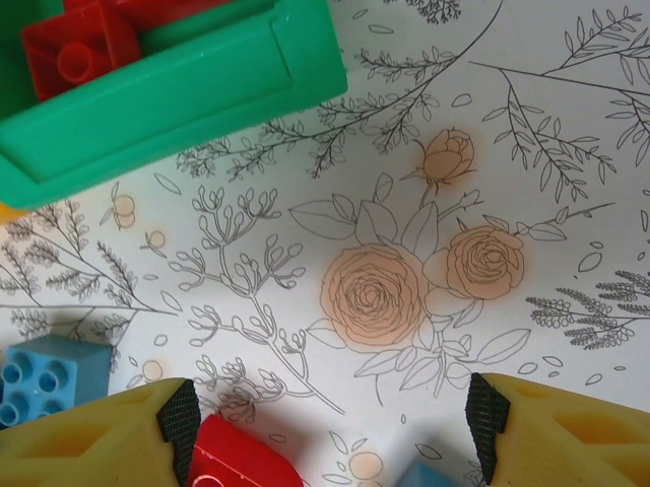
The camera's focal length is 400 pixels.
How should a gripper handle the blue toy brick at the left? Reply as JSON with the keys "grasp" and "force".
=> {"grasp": "pinch two opposite flat sides", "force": "gentle but firm"}
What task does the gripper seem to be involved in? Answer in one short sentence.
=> It seems to be picking up toy building bricks, perhaps to sort them into a container.
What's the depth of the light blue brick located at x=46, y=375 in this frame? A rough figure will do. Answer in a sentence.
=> The light blue brick located at x=46, y=375 is at a depth of 6 inches.
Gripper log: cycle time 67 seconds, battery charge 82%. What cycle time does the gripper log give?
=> 67 seconds
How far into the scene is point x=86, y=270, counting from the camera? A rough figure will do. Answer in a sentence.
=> Along the camera's viewing axis, point x=86, y=270 is 7 inches out.
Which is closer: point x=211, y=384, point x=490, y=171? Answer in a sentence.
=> Point x=211, y=384 and point x=490, y=171 differ in depth, and the closer of them is point x=490, y=171.
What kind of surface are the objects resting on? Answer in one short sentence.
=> They are on a white surface printed with line-drawn branches and orange-tinted flowers.
